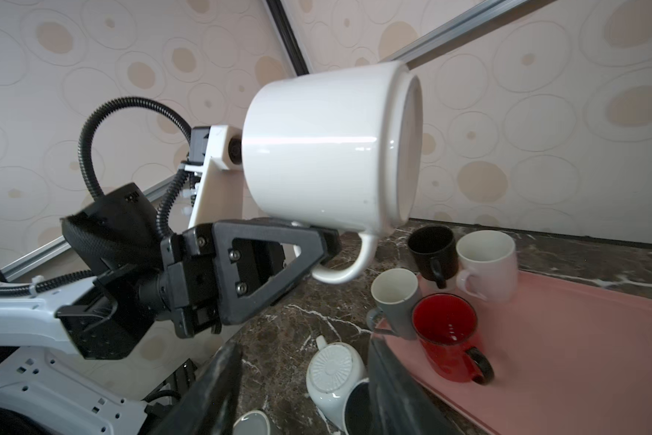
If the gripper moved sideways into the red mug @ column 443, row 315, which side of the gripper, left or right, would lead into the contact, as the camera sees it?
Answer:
Right.
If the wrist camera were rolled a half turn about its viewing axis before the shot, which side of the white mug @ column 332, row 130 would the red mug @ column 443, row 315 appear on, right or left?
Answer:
Left.
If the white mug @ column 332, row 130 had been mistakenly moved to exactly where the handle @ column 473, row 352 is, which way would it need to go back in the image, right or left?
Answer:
Left.
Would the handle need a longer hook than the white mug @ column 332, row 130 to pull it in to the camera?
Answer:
Yes.
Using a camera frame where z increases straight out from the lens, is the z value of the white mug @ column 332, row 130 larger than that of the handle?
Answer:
No.
